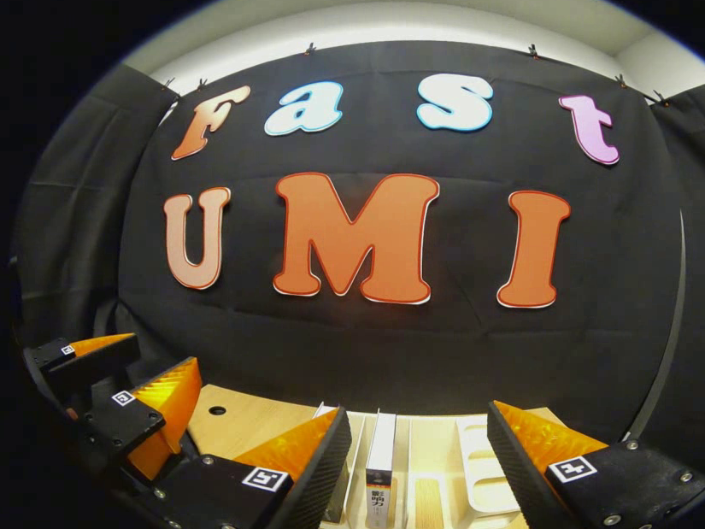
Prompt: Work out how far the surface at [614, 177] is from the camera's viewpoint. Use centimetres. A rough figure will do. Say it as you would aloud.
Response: Forty-six centimetres.

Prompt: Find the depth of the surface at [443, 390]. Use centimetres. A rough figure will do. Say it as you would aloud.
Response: Sixty centimetres.

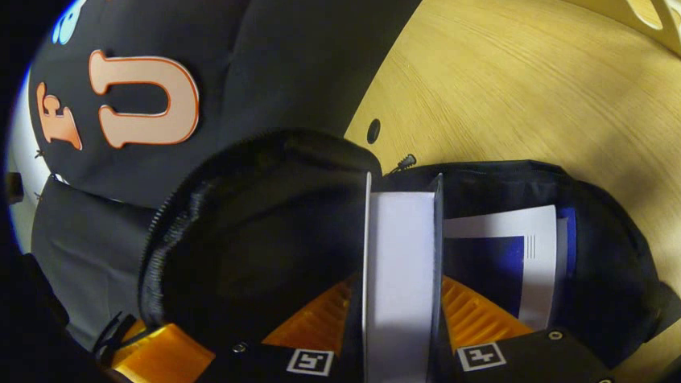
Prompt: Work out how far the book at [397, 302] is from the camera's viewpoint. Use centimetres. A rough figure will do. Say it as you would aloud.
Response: Eleven centimetres.

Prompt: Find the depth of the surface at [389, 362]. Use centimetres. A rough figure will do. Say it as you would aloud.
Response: Ten centimetres.

